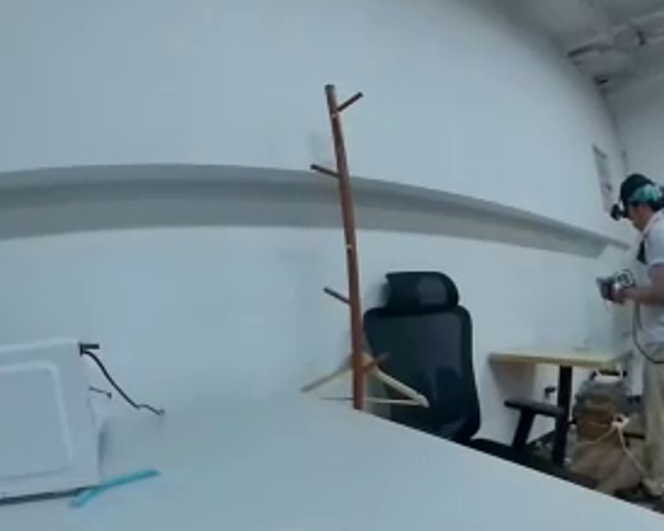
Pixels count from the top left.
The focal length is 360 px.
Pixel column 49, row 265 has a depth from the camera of 86.1cm.
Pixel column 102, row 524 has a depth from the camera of 32.8cm.
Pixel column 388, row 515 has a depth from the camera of 42.2cm.
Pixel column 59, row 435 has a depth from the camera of 38.9cm.
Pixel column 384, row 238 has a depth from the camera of 162.6cm.
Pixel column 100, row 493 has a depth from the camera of 40.8cm.
